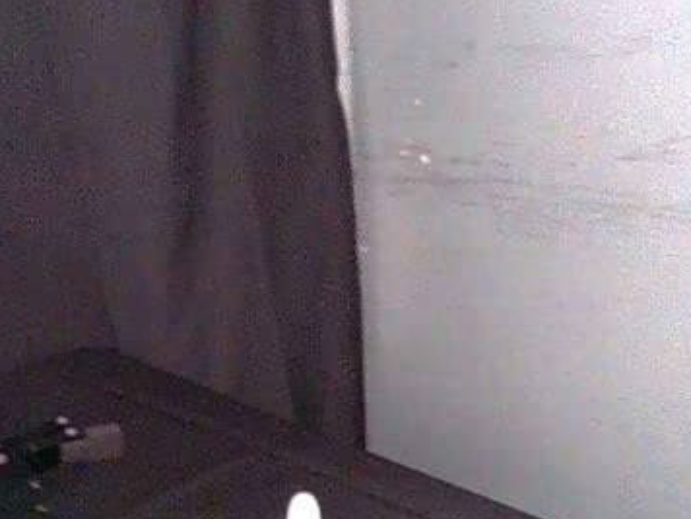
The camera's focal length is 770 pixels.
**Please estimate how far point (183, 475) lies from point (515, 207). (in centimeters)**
44.3 cm

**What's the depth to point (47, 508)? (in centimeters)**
34.7 cm

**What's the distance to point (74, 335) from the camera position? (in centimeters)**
85.3 cm

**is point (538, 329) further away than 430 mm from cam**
yes

